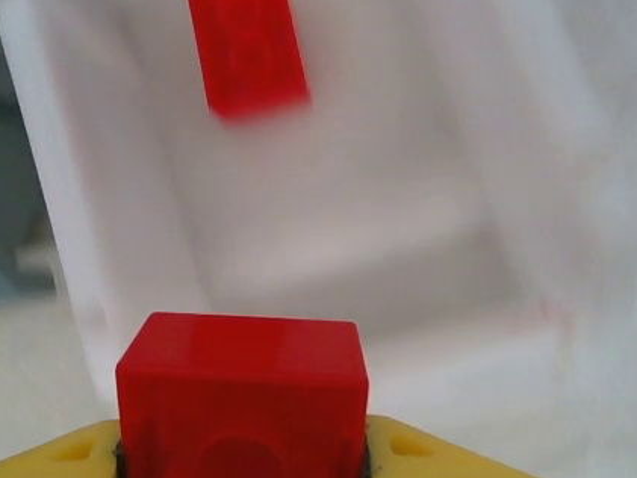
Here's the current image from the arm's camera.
The held red brick at pixel [239, 392] is the target. Which way does the white bin at pixel [465, 90] have to move in the image to reach it, right or left? Answer: left
In screen terms, is the held red brick at pixel [239, 392] up or down from the white bin at pixel [465, 90]? Answer: down
